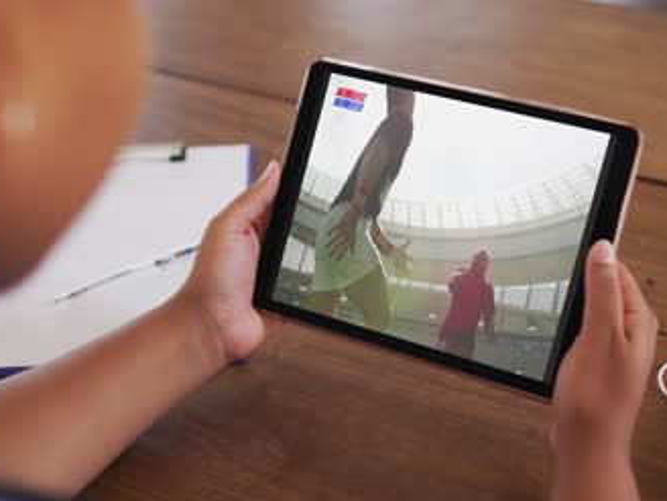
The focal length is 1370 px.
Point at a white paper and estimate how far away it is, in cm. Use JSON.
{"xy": [104, 251], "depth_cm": 110.2}
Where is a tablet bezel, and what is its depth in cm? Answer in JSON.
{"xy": [596, 218], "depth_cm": 92.3}
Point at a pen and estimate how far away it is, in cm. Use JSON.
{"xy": [127, 271], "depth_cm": 107.9}
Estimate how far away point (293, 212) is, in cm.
99.6
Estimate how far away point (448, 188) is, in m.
0.967
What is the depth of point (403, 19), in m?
1.343
